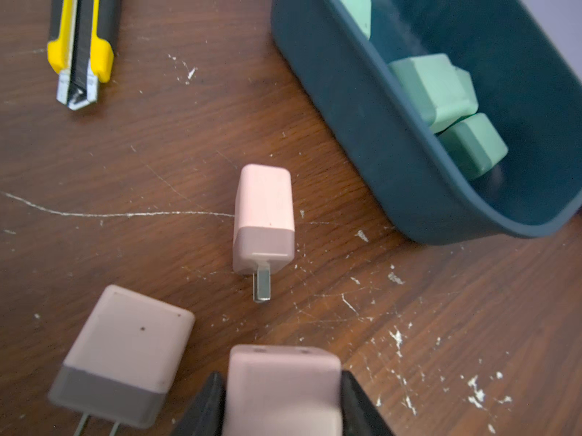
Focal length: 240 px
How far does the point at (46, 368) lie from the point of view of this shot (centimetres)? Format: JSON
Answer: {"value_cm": 10.0}
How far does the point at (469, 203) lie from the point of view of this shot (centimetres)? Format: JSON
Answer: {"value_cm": 12.4}
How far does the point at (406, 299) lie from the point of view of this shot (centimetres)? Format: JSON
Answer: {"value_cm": 17.2}
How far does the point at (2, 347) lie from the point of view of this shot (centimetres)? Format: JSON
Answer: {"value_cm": 9.8}
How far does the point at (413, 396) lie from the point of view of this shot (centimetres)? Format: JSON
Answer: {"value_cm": 15.2}
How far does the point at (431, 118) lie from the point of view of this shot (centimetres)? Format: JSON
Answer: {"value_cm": 15.7}
